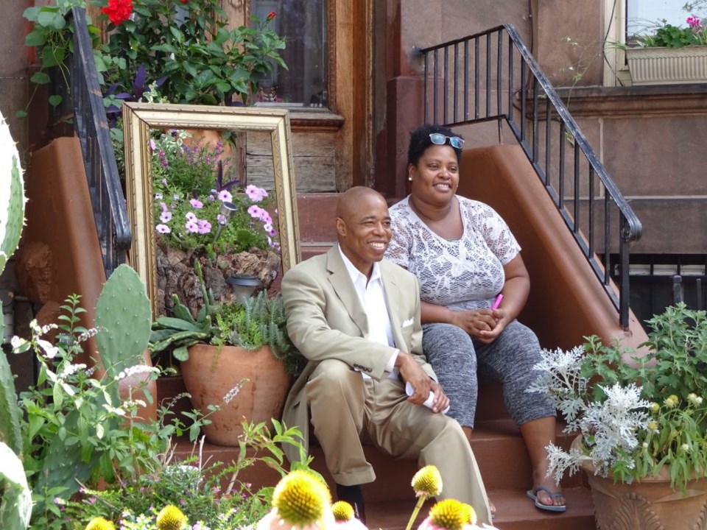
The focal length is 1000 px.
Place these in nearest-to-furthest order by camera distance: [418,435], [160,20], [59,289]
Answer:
[418,435] < [59,289] < [160,20]

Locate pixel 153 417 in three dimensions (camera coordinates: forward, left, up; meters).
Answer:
(3.81, 0.76, -0.58)

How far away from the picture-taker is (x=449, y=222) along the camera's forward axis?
493cm

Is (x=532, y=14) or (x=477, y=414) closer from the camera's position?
(x=477, y=414)

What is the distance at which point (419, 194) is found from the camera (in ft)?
16.1

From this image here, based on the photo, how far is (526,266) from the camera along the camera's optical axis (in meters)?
5.37

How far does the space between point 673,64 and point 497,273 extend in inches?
107

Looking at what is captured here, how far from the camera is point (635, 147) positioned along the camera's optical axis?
671 centimetres

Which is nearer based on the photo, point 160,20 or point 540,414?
point 540,414

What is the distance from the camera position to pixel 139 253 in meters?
4.72

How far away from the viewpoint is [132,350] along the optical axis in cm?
330

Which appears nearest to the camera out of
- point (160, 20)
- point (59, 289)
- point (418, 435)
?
point (418, 435)

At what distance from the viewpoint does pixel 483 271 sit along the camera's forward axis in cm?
477

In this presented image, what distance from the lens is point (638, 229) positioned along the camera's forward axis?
183 inches

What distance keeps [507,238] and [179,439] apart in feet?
6.16

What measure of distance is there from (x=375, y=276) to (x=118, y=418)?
4.88 ft

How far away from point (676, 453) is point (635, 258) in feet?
10.00

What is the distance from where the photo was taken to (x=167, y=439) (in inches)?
128

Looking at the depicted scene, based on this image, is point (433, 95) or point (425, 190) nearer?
point (425, 190)

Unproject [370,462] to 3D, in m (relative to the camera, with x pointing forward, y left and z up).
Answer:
(4.28, -0.07, -0.85)

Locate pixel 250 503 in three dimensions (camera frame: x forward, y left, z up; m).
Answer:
(3.00, 0.31, -0.71)

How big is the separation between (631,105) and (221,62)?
276 centimetres

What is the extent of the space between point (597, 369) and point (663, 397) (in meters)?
0.29
